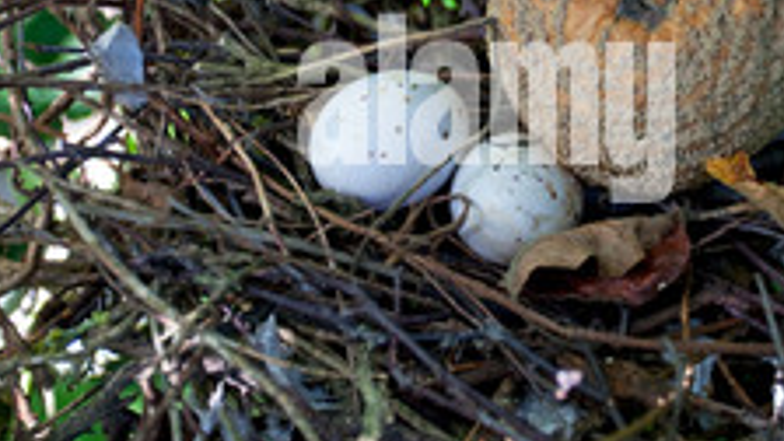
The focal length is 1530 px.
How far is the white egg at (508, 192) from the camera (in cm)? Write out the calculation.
Opposite edges: (450, 200), (583, 200)
Real size ≈ 2.6 cm
Apparent size = 583 - 450 = 133 px
Distance from the camera = focal length · real size / apparent size = 1530 · 2.6 / 133 = 29.9 cm
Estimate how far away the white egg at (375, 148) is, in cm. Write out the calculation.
Opposite edges: (304, 139), (465, 139)
Real size ≈ 3.3 cm
Apparent size = 465 - 304 = 161 px
Distance from the camera = focal length · real size / apparent size = 1530 · 3.3 / 161 = 31.4 cm
